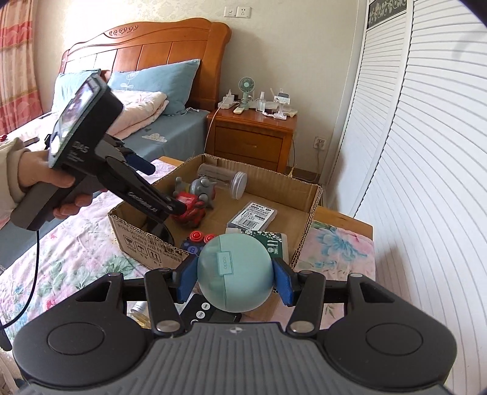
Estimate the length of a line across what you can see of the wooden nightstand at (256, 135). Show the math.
Real span ≈ 44.0 cm
Endpoints: (211, 125), (291, 144)
Apparent span = √((291 - 211)² + (144 - 125)²) = 82 px
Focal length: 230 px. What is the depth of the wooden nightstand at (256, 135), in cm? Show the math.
Distance = focal length × real span / apparent span = 230 × 44.0 / 82 = 123.4 cm
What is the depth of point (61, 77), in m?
1.349
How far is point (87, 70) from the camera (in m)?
1.351
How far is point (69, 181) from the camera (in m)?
0.156
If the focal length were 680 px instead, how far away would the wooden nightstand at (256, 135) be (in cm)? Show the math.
Distance = focal length × real span / apparent span = 680 × 44.0 / 82 = 364.9 cm
